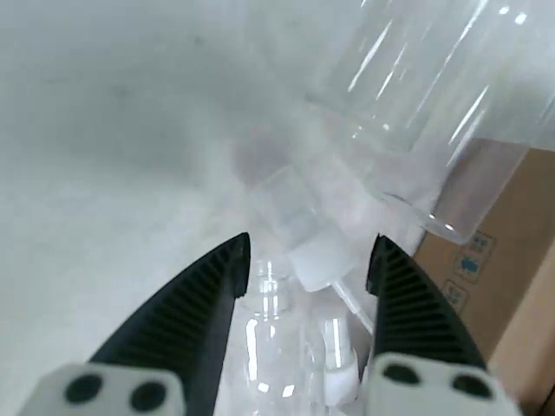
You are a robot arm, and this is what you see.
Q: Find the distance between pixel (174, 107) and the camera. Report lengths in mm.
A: Somewhere near 146 mm.
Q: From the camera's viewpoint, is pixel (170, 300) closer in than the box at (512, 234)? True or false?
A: true
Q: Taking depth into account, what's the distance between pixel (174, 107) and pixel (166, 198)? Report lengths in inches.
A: I get 1.4 in.
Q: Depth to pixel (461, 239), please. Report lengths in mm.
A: Around 191 mm.
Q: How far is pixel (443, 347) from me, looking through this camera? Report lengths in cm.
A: It's about 8.6 cm away.
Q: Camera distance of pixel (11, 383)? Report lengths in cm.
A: That's 15.4 cm.
